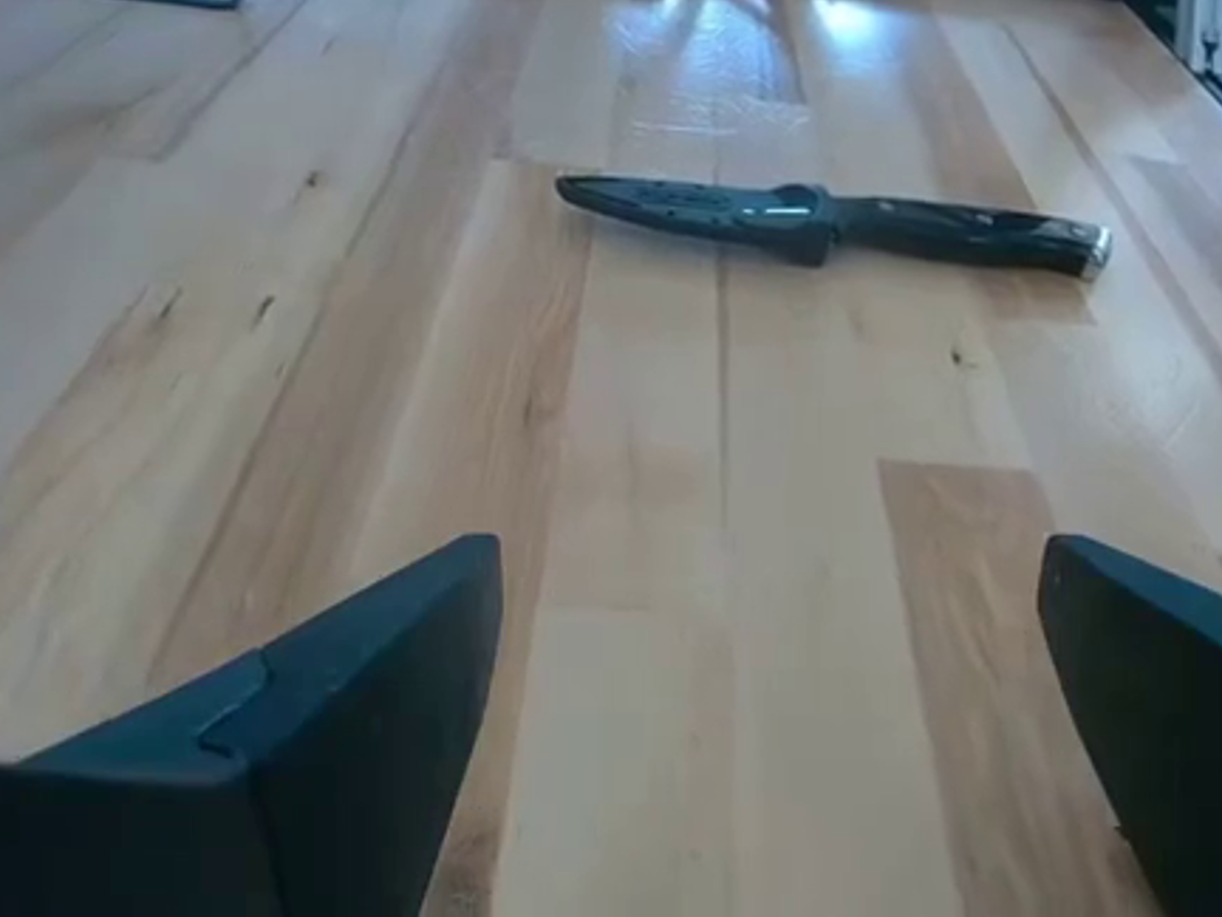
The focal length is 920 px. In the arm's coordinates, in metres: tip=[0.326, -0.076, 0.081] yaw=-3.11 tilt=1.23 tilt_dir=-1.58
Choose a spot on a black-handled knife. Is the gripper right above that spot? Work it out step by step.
Black-handled knife: at (790, 219)
Going straight down, the gripper lands at: (706, 899)
Gap right in the image ≈ 0.026 m
Gap up in the image ≈ 0.214 m
Image right, in the arm's axes = (cos(yaw), sin(yaw)) = (cos(-3.11), sin(-3.11)) = (-1.000, -0.032)
Image up, in the arm's axes = (-sin(yaw), cos(yaw)) = (0.032, -1.000)
Move = gap right × image right + gap up × image up = 0.026 × (-1.000, -0.032) + 0.214 × (0.032, -1.000) = (-0.019, -0.215) m
New position = tip + move = (0.326, -0.076) + (-0.019, -0.215) = (0.307, -0.291) m
Distance to move = √((-0.019)² + (-0.215)²) = 0.216 m
Lined up (within 0.02 m)? 0.216 ≥ 0.02, so no
